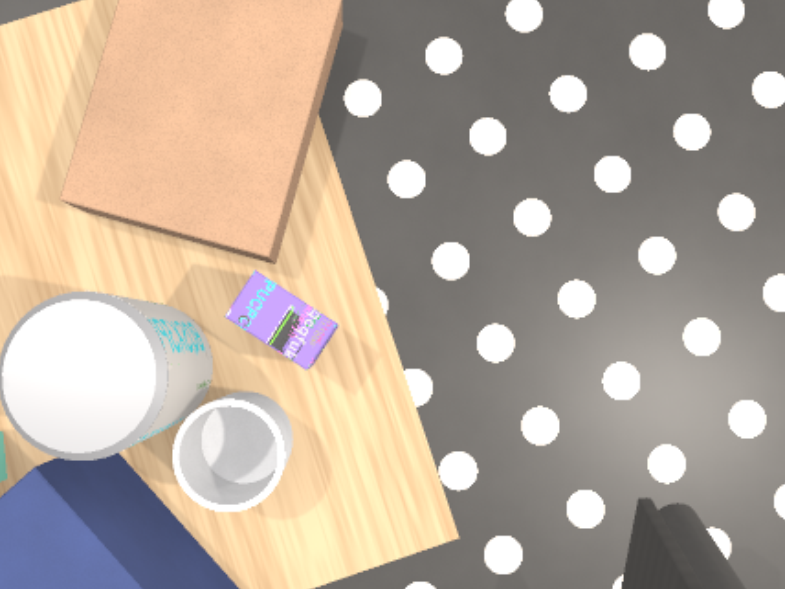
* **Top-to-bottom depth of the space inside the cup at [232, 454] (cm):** 5.2
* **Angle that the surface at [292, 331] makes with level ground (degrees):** 0
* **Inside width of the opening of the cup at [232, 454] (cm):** 5.0
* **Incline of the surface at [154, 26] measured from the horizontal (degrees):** 0
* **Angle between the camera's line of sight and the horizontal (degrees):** 85
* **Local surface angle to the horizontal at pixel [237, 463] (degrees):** 0
